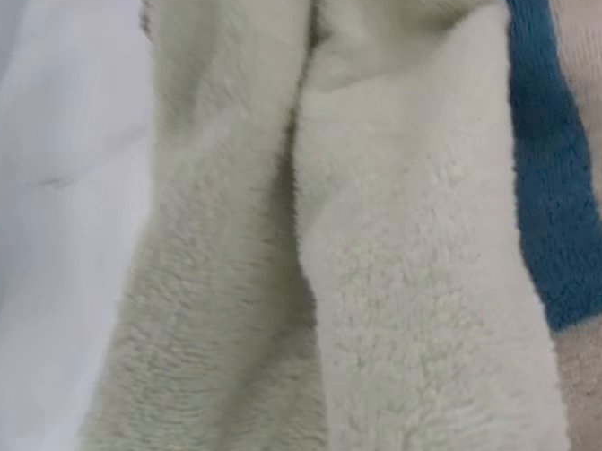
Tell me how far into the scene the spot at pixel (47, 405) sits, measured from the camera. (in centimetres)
The camera is 37.9 centimetres from the spot at pixel (47, 405).

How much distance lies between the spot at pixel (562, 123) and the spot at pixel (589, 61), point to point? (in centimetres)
approx 2.0 centimetres

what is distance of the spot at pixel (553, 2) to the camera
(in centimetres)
It's 18.5 centimetres away.

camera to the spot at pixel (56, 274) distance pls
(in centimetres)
It's 40.4 centimetres away.

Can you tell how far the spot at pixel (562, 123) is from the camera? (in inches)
It's roughly 6.9 inches from the lens.

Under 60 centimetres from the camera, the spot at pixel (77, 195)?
yes

